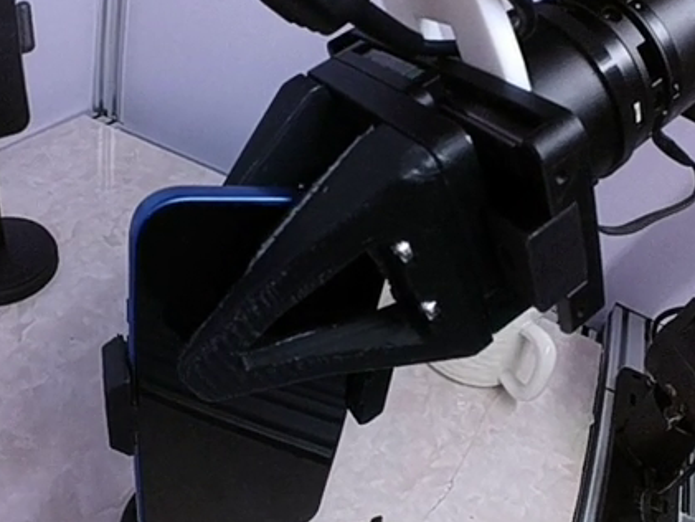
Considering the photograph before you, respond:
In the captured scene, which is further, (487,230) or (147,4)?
(147,4)

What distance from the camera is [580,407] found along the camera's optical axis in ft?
1.57

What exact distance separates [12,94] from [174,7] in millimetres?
398

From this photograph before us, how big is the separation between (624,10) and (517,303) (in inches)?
3.47

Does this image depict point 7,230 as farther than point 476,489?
Yes

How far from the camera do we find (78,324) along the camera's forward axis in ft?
1.43

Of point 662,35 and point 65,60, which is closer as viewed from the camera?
point 662,35

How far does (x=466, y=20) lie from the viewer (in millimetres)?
121

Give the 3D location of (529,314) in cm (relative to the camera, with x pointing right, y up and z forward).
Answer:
(14.1, -4.2, 43.7)

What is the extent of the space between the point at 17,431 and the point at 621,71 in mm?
400

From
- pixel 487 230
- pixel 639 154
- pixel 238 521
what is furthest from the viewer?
pixel 639 154

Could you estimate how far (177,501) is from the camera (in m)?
0.18

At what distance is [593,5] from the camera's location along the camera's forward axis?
5.64 inches

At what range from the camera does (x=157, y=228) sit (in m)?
0.13

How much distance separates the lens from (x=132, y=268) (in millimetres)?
132

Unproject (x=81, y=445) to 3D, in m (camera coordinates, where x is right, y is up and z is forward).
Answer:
(-0.179, -0.123, 0.351)

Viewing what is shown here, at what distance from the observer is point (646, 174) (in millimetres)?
538

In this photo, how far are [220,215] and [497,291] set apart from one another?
68mm

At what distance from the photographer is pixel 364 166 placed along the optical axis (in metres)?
0.12

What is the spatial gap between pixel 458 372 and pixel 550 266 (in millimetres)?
357

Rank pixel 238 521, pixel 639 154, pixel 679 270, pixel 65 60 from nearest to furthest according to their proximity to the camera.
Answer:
pixel 238 521 < pixel 639 154 < pixel 679 270 < pixel 65 60

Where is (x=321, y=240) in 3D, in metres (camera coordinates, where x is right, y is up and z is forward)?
(-0.006, 0.004, 0.123)

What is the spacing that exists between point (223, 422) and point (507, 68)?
0.406ft
